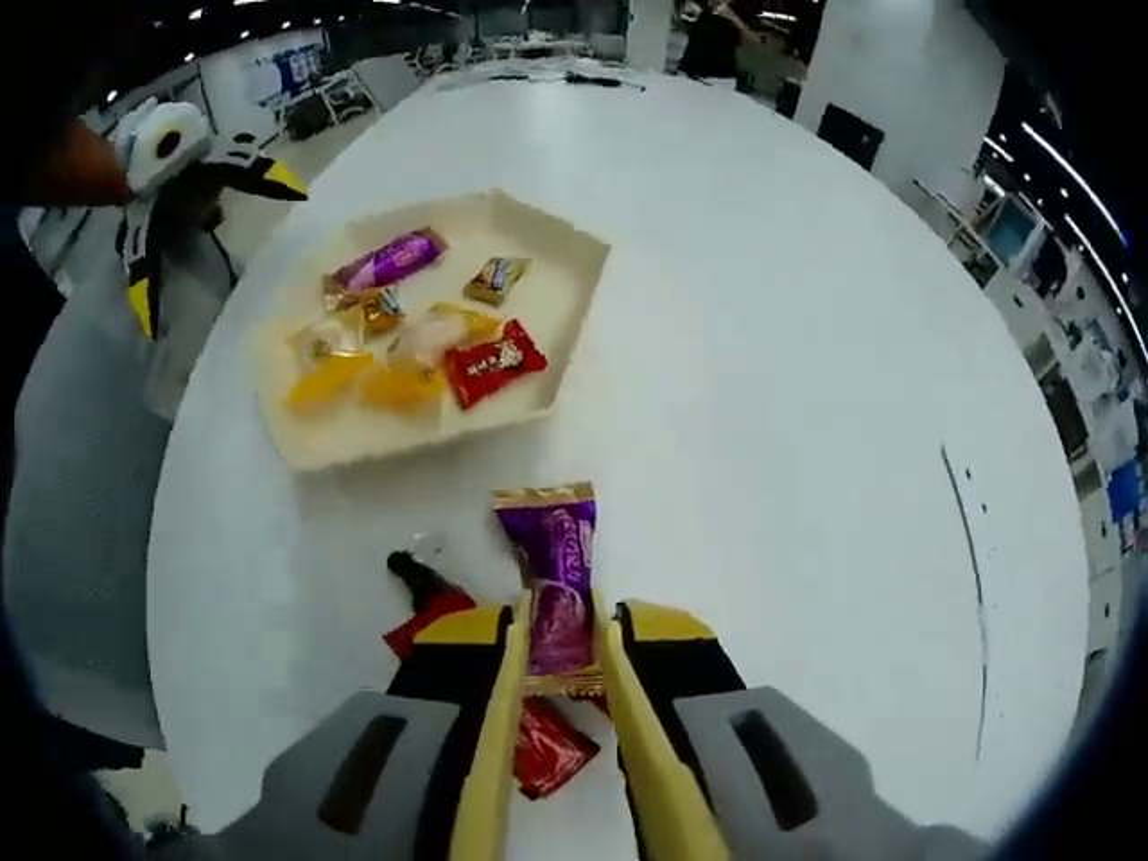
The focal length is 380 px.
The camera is 15.5 cm above the table.
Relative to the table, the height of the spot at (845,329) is 0.0 cm.
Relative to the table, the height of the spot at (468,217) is 1.7 cm.
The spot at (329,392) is 1.8 cm above the table.
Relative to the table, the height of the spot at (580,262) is 2.0 cm.
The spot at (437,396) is 2.1 cm above the table.
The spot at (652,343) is 0.0 cm above the table.
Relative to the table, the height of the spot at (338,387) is 1.8 cm.
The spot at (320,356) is 2.5 cm above the table.
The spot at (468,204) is 2.6 cm above the table.
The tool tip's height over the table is 1.7 cm.
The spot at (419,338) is 2.7 cm above the table.
